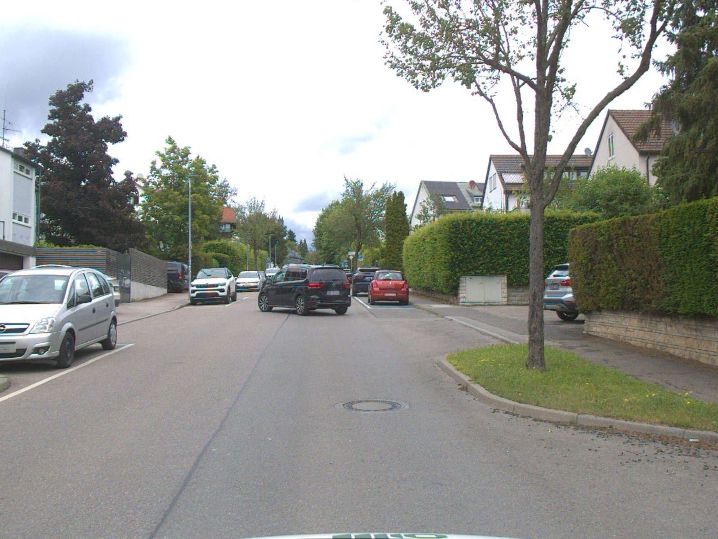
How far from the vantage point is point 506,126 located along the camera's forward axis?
10220 millimetres

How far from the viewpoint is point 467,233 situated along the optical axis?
101ft

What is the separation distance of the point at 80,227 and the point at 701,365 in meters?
42.7

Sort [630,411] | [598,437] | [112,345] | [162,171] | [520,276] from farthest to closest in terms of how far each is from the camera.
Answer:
[162,171] > [520,276] > [112,345] > [630,411] > [598,437]

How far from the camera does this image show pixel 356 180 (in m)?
64.3

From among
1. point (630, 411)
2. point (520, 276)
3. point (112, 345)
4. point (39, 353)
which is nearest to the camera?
point (630, 411)

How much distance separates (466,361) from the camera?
10987 mm

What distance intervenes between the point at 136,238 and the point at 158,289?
821cm

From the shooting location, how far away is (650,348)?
42.6 ft

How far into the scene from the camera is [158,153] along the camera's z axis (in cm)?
5314

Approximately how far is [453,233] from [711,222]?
20.5 metres

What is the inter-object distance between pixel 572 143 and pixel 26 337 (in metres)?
8.67

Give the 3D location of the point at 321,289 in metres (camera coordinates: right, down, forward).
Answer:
(-1.23, 0.64, 24.01)

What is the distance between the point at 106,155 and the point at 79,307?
3686 cm

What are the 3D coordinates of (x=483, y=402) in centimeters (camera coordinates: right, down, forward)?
(144, 147, 843)

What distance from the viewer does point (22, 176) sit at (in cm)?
3903

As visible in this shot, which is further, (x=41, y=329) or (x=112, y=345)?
(x=112, y=345)

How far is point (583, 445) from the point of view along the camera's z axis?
251 inches

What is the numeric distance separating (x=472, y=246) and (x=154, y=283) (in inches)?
726

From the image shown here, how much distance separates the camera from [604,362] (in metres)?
11.4

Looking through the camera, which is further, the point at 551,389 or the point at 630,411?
the point at 551,389

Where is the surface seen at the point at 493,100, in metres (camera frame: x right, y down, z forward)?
(1.89, -2.27, 10.22)

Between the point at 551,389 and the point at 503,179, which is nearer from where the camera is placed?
the point at 551,389
